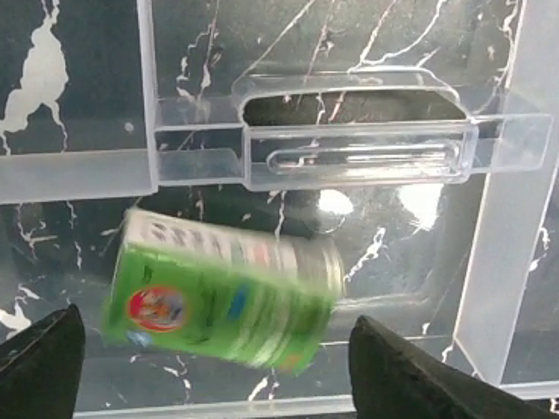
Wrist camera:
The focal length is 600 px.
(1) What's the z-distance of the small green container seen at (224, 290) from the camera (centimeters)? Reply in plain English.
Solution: Roughly 14.0 centimetres.
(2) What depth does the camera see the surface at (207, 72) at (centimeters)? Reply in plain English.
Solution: 14.6 centimetres, roughly.
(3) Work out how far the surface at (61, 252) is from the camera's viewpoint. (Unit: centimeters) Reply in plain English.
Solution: It's about 15.9 centimetres away.
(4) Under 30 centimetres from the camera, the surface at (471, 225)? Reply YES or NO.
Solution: YES.
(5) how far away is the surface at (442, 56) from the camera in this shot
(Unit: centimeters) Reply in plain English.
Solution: Around 15.4 centimetres.
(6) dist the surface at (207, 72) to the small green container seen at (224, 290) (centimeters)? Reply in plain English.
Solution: Roughly 5.3 centimetres in a straight line.
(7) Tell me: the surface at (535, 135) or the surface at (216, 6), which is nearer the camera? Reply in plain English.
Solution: Should be the surface at (216, 6).
